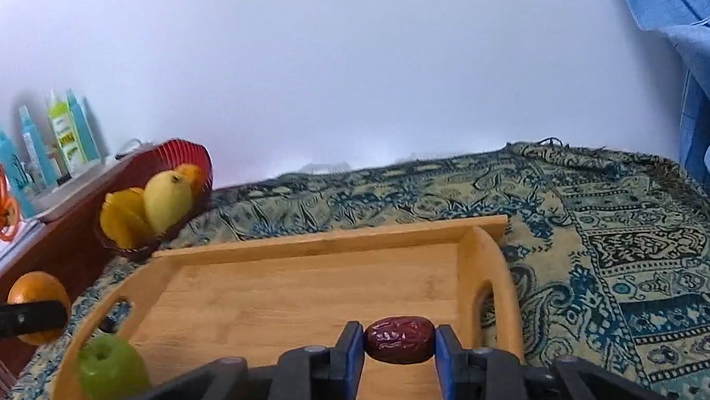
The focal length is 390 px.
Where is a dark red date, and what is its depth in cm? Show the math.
Position in the image: (391, 339)
Edges: (399, 316), (399, 364)
Span in the image = 364 - 316 = 48 px
Physical span ≈ 1.7 cm
Distance = focal length × physical span / span in the image = 390 × 1.7 / 48 = 13.8 cm
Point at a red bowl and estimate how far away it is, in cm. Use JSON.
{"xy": [173, 153], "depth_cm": 56.8}
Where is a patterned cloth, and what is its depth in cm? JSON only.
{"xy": [632, 275], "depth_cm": 26.9}
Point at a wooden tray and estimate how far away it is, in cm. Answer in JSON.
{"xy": [257, 300], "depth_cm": 31.5}
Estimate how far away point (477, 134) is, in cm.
61.6
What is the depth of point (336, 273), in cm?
32.6
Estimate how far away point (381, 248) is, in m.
0.343
